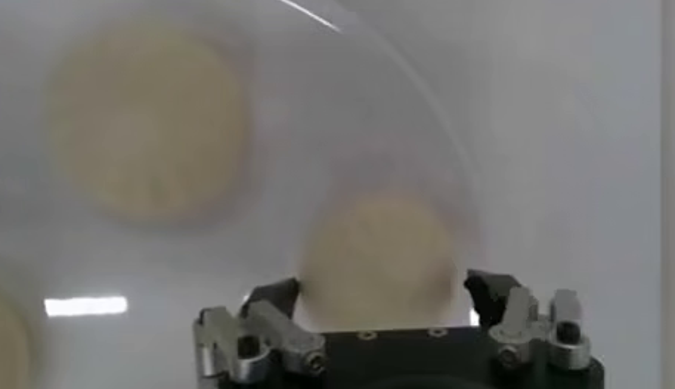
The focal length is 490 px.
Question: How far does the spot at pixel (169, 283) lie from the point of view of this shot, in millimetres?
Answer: 231 mm or so.

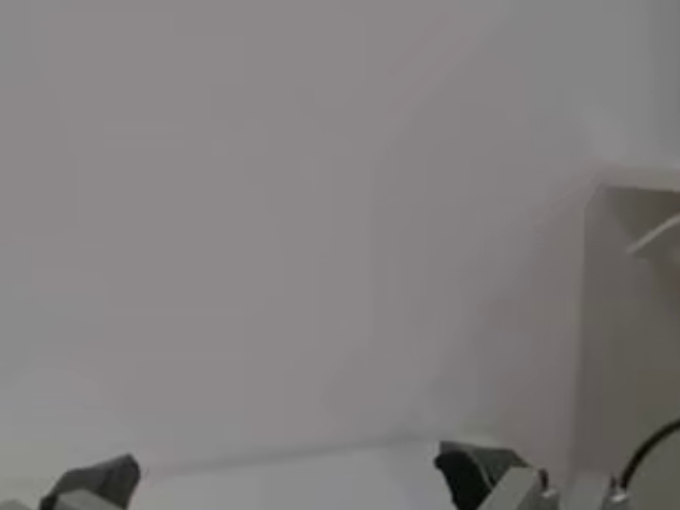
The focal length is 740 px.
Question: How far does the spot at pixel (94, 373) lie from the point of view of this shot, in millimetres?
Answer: 591 mm or so.

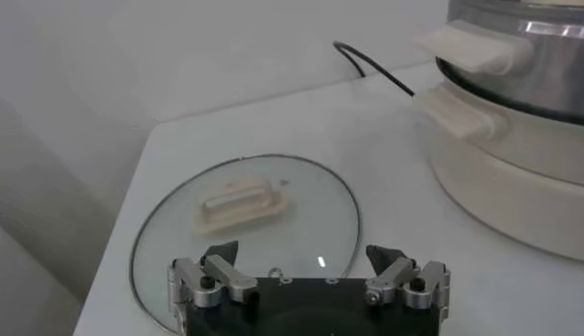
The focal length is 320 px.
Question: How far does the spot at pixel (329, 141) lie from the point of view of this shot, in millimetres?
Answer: 515 mm or so.

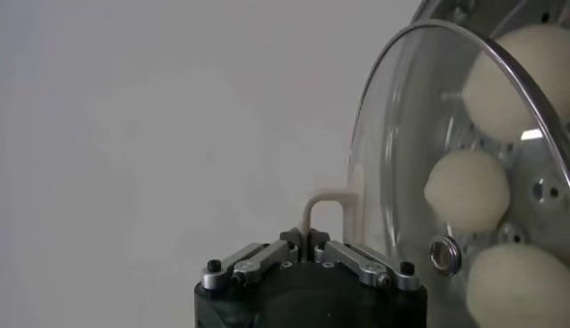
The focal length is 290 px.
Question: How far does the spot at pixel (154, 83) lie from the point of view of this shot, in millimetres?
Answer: 553 mm or so.

